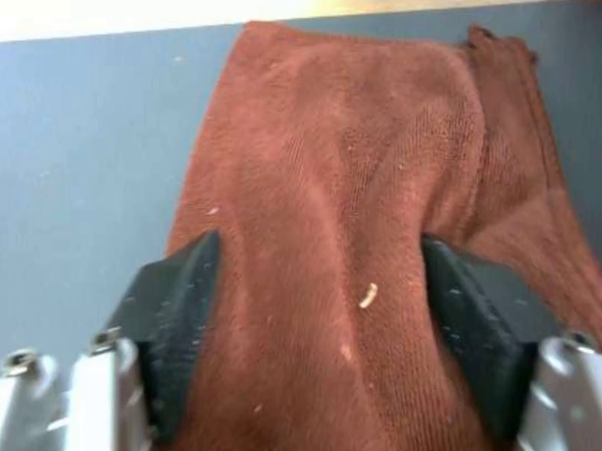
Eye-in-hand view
How far is the rust-brown towel @ (346, 120) away from pixel (220, 204)? A rough figure will do. Answer: 6 centimeters
What's the distance from my viewpoint to pixel (126, 49)? A rough figure will do. Answer: 24 centimeters
What's the z-distance of the rust-brown towel @ (346, 120) from the camera? A rough figure will do. Answer: 16 centimeters
Looking at this photo, what's the depth of pixel (435, 11)? A rough figure will do. Answer: 23 centimeters
